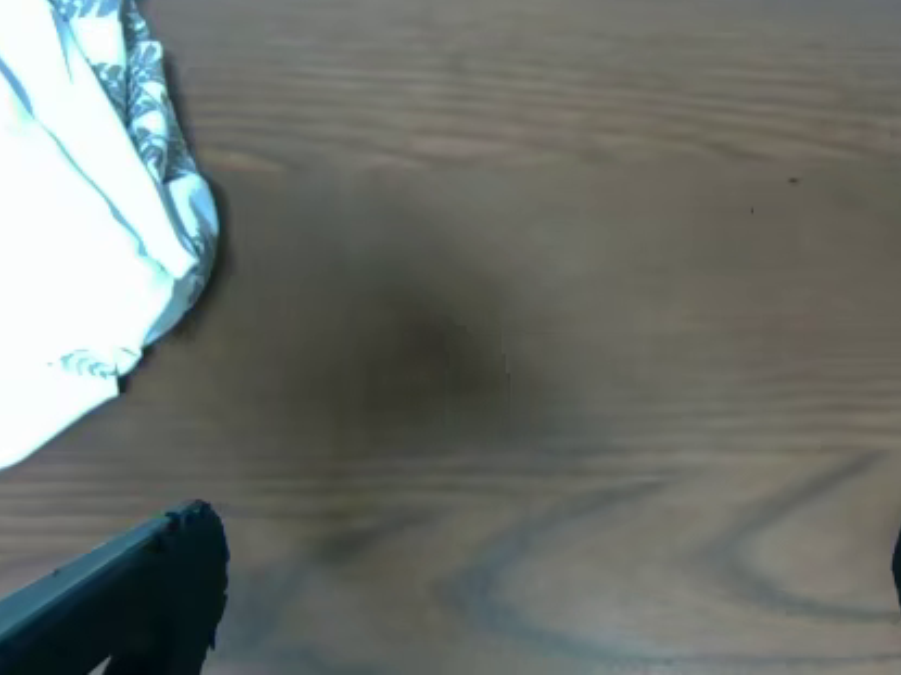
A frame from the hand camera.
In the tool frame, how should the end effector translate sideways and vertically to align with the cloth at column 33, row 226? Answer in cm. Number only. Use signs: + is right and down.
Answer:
(-20.2, 2.8)
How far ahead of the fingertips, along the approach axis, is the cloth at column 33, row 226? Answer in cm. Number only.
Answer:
18.5
